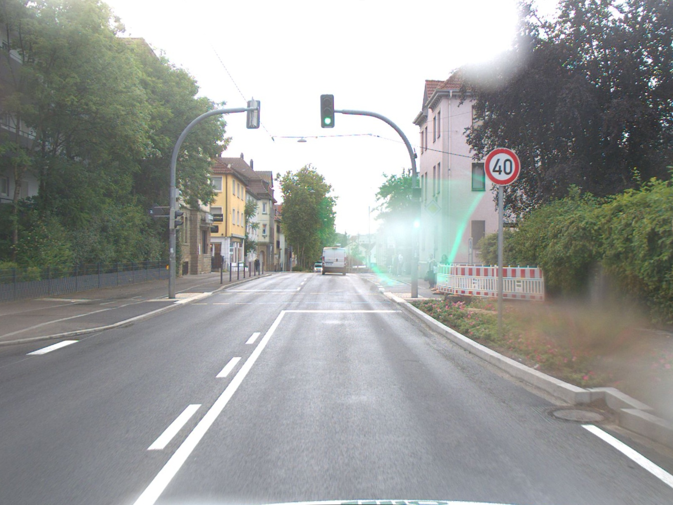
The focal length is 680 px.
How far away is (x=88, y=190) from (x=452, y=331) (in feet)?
66.0

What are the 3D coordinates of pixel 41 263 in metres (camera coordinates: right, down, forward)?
(-9.87, 0.35, 23.08)

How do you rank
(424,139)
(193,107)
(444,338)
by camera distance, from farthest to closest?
1. (424,139)
2. (193,107)
3. (444,338)

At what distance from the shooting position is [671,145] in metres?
20.5

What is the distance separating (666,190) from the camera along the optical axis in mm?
12593

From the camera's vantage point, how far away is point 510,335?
10.0m

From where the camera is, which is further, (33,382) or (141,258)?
(141,258)

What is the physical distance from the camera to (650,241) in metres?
12.5

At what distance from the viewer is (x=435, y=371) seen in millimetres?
8461

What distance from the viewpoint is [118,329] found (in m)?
13.7

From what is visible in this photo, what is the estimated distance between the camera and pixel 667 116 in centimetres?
2037

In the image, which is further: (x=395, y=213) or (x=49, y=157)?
(x=395, y=213)

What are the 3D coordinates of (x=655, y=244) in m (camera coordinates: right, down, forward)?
(6.04, -0.14, 12.67)

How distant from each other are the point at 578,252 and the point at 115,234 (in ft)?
68.8

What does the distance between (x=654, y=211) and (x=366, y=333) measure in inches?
234

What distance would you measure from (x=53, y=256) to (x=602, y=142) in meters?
19.3

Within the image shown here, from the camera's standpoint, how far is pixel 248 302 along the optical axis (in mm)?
20435

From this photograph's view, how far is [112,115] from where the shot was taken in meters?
21.1

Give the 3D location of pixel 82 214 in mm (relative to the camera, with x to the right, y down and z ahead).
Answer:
(-9794, -1377, 26506)

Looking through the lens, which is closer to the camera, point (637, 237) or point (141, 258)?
point (637, 237)

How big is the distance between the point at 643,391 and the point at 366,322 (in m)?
7.94

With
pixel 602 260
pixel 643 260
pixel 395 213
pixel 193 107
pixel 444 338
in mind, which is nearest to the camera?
pixel 444 338

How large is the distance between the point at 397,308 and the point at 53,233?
42.5 ft
